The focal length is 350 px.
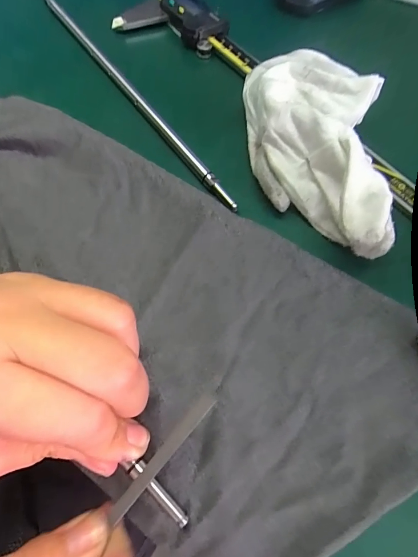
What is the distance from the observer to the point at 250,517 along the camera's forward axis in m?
0.127

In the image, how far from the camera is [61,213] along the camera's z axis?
18.9 centimetres

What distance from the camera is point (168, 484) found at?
5.16 inches

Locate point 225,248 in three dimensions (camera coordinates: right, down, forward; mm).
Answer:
(8, -15, 175)

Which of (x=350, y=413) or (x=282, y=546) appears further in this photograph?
(x=350, y=413)

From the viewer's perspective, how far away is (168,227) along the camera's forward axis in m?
0.183

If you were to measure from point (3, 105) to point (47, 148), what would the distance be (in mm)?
57

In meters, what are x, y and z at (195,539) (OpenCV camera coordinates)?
(-0.005, 0.096, 0.127)

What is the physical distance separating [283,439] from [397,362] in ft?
0.203

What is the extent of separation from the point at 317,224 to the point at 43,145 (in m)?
0.166

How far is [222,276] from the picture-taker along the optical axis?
0.558 ft

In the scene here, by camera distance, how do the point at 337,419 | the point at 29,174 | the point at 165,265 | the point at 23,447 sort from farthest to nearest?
the point at 29,174 > the point at 165,265 > the point at 337,419 > the point at 23,447

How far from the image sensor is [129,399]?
115 millimetres

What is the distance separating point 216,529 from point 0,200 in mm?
192

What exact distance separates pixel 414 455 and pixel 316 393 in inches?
1.64

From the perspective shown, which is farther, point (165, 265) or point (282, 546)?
point (165, 265)

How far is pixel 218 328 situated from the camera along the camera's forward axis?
16.0cm

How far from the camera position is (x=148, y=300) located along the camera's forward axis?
0.546 feet

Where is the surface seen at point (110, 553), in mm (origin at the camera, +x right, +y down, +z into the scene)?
(-36, 99, 124)

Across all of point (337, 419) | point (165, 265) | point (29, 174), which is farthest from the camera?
point (29, 174)

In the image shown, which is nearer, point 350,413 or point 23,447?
point 23,447

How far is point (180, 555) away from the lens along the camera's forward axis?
129mm

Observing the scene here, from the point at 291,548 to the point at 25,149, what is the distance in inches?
9.40
